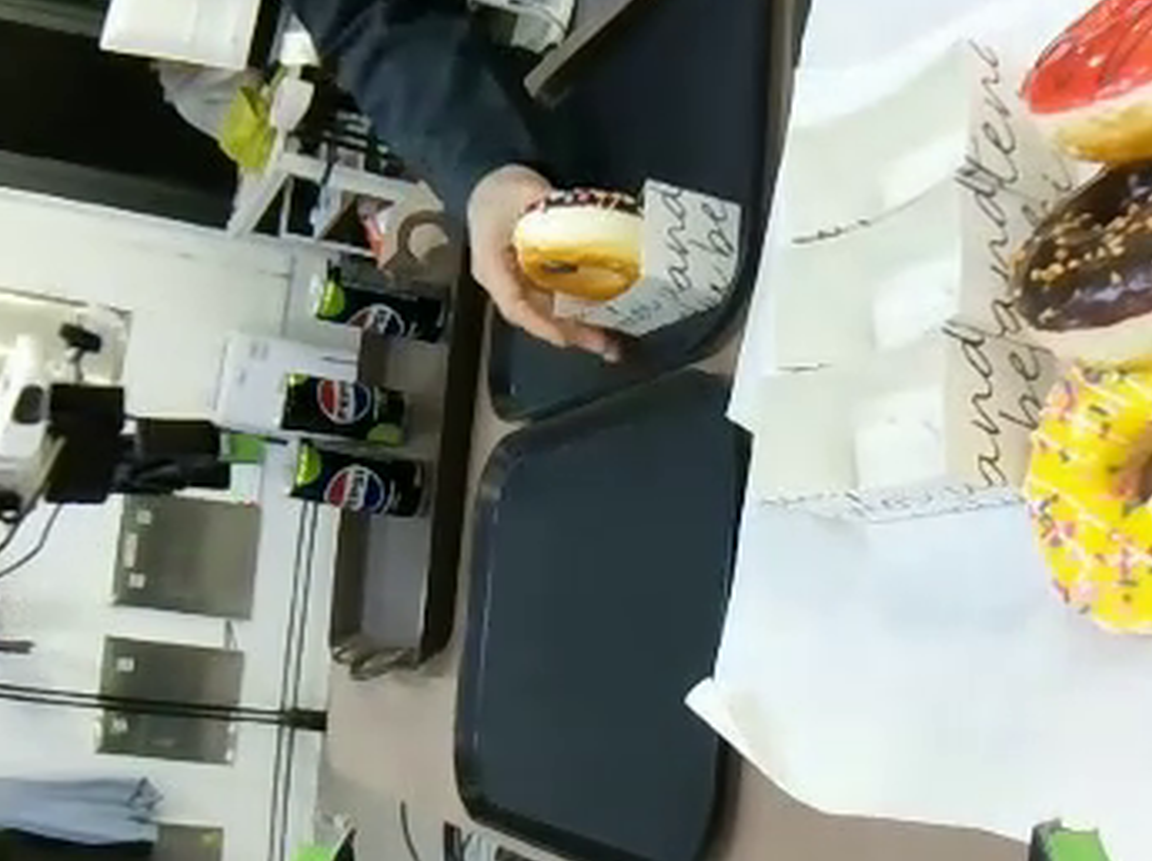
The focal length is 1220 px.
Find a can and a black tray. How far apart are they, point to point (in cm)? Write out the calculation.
Can: at (328, 405), depth: about 91.4 cm
Black tray: at (609, 502), depth: about 65.4 cm
Gap in the image plane: about 23.7 cm
Depth gap = 91.4 - 65.4 = 26.0 cm
Total distance = sqrt(gap in the image plane^2 + depth gap^2) = sqrt(23.7^2 + 26.0^2) = 35.2 cm
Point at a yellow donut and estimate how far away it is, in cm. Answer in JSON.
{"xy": [1143, 555], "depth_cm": 32.1}
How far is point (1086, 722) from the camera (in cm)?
35.6
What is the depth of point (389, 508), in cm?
89.4
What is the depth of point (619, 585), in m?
0.635
